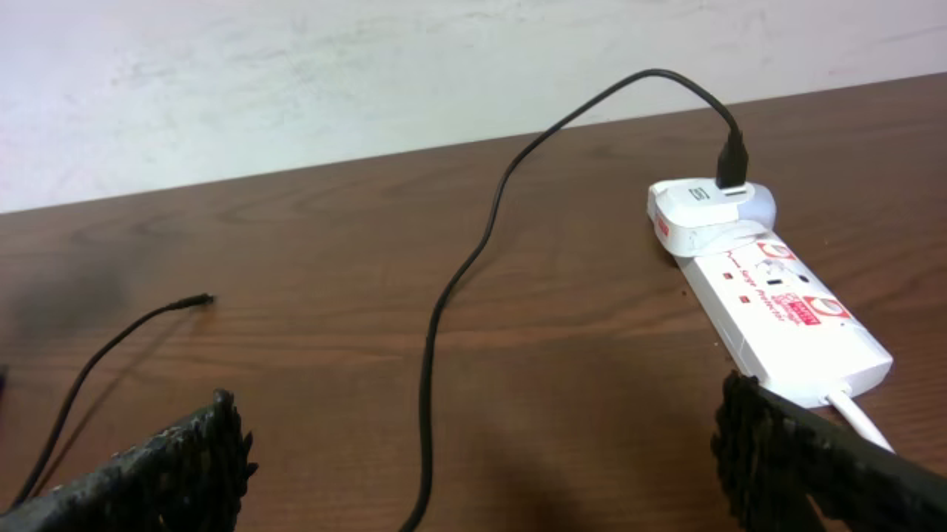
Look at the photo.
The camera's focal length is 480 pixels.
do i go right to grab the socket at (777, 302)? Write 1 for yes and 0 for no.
1
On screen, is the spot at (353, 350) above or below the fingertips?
above
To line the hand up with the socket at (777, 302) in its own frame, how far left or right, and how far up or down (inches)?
right: 6.8; down: 2.4
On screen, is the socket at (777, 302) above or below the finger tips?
above
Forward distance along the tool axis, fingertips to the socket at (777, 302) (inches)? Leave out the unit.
6.5
